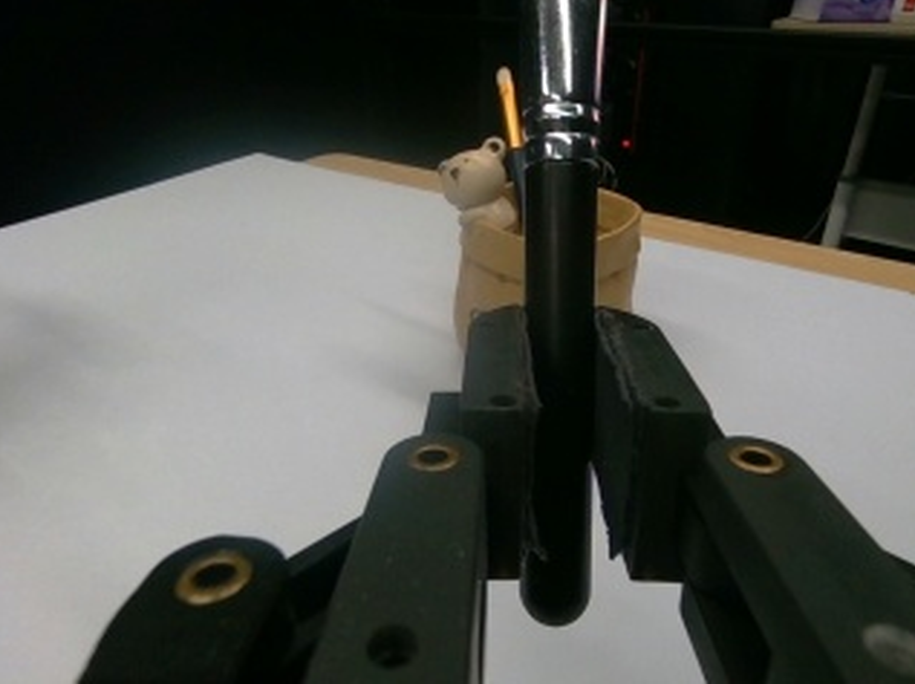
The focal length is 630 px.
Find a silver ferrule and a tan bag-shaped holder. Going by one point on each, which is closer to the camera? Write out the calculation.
Silver ferrule: at (570, 70), depth ≈ 8.6 cm
Tan bag-shaped holder: at (489, 269), depth ≈ 26.2 cm
Compare the depths: 8.6 < 26.2
Closer to the camera: silver ferrule
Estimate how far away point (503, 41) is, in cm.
139.8
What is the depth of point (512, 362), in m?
0.086
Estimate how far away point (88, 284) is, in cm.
40.1
